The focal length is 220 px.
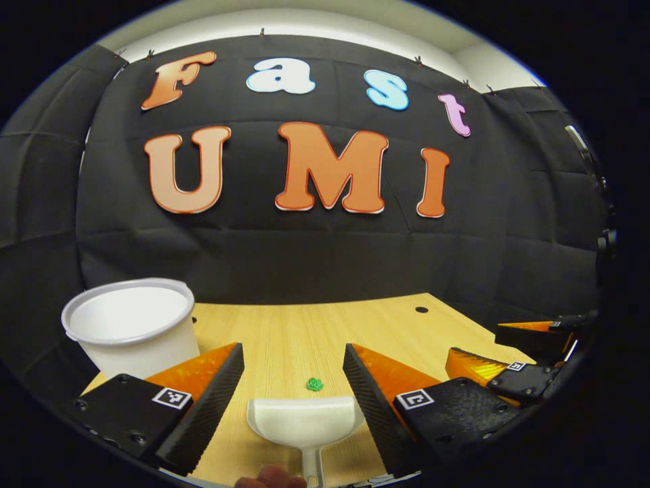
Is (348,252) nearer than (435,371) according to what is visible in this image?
No

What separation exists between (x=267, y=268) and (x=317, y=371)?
1.371ft

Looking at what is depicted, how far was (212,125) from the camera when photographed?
21.59 inches

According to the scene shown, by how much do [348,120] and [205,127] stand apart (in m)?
0.49

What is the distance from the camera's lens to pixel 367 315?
0.72m

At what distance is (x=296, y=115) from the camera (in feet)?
2.00

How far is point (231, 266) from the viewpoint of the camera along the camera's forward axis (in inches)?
26.77

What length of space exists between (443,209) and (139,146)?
49.02 inches

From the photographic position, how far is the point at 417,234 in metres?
0.83

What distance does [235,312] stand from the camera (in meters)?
0.68

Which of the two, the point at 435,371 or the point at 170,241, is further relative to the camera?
the point at 170,241

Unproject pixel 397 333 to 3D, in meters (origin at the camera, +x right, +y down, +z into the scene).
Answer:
(0.237, 0.309, 0.599)

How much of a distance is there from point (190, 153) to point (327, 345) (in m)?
0.80

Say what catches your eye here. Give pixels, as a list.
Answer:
- dustpan (304, 420)
- bin (133, 325)

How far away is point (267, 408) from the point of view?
0.27 m

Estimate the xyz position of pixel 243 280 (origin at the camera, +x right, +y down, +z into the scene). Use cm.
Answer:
(-28.0, 14.4, 70.1)

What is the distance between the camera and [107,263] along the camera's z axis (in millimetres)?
536
